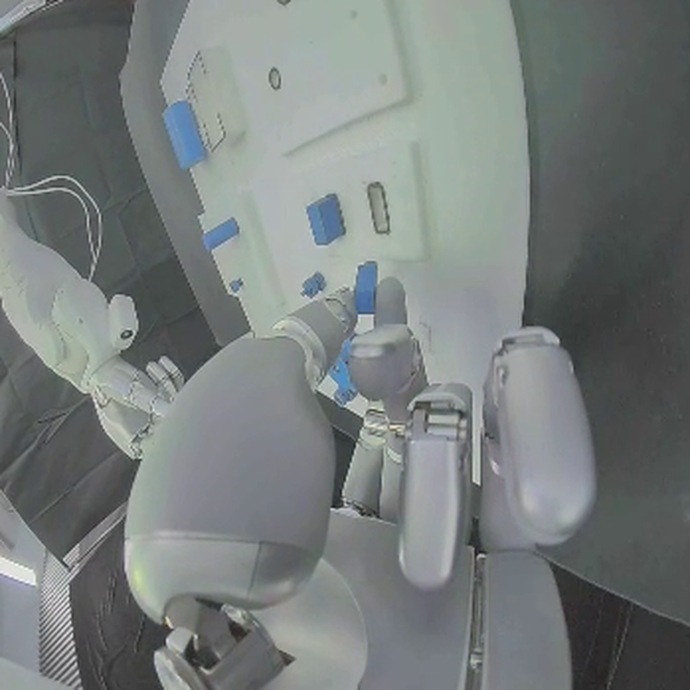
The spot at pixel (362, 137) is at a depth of 14 cm.
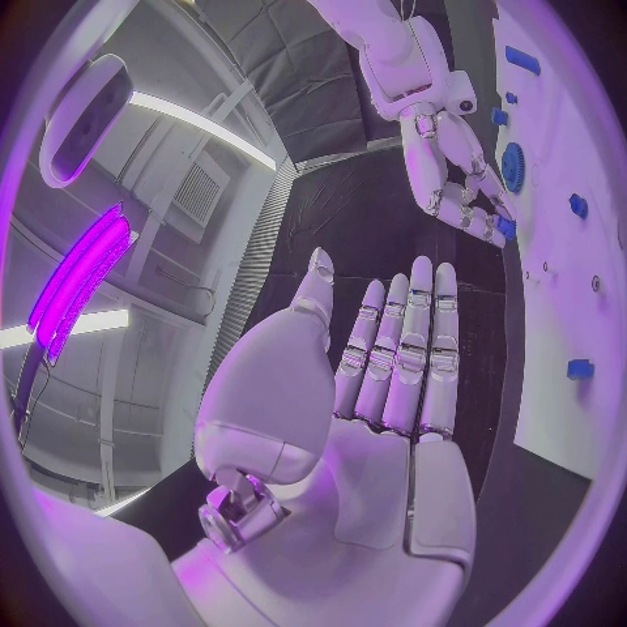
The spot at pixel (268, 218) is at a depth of 149 cm.
